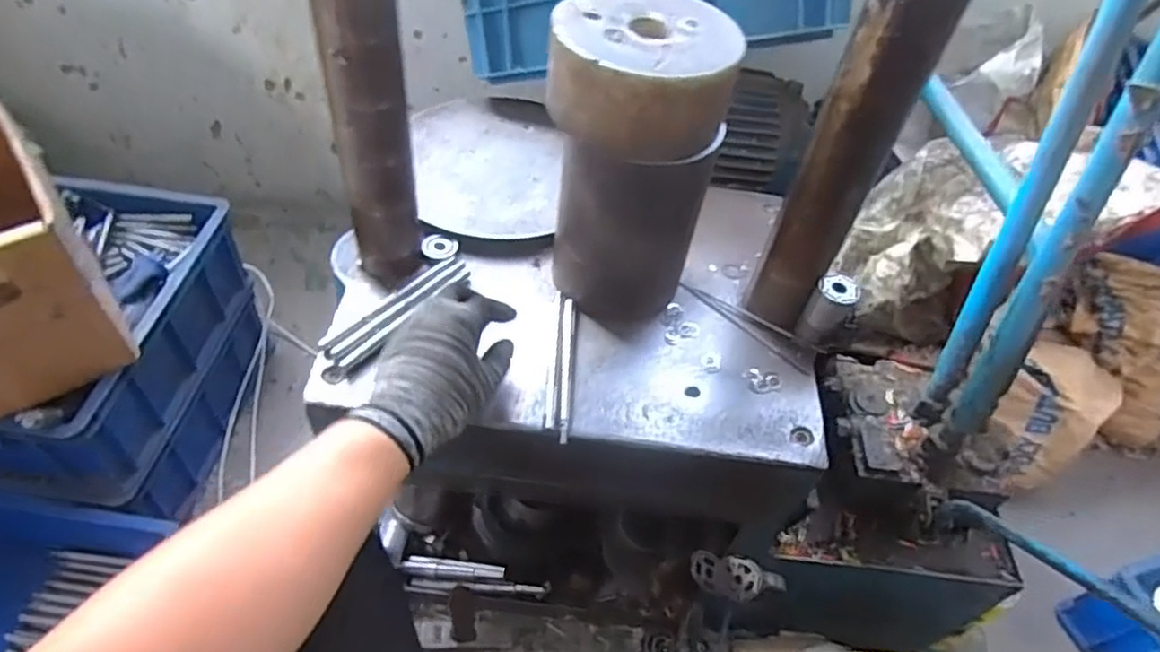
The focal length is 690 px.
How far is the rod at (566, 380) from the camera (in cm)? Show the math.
Endpoints: (570, 298), (564, 444)
Actual size: about 13.3 cm
Size in the image = sqrt((570 - 564)^2 + (444 - 298)^2) = 146 px
Distance from the camera = focal length * actual size / size in the image = 690 * 13.3 / 146 = 62.9 cm
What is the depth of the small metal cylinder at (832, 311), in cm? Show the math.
Endpoints: (848, 276), (814, 348)
Actual size: about 7.6 cm
Size in the image = sqrt((848 - 814)^2 + (348 - 276)^2) = 80 px
Distance from the camera = focal length * actual size / size in the image = 690 * 7.6 / 80 = 65.5 cm
